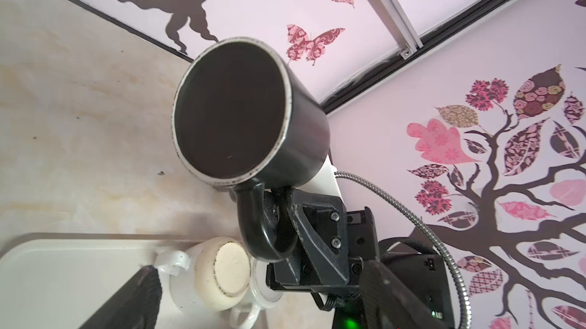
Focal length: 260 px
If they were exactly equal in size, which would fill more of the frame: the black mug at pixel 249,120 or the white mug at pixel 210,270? the black mug
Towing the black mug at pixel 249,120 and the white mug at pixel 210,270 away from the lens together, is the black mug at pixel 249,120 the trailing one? yes
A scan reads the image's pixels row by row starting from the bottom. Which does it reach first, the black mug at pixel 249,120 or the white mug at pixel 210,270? the white mug
